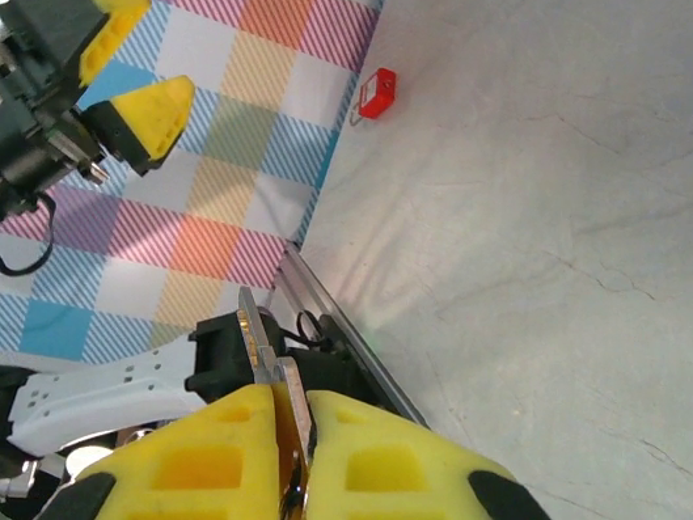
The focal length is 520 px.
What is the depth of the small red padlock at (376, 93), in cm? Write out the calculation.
True size ≈ 5.6 cm
Edge pixels: (369, 118), (385, 68)
Size in the image = √((385 - 369)² + (118 - 68)²) = 52 px
Depth = focal length · true size / size in the image = 520 · 5.6 / 52 = 56.0 cm
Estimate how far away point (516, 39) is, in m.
0.385
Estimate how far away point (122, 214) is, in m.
0.714
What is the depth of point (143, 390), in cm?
43.3
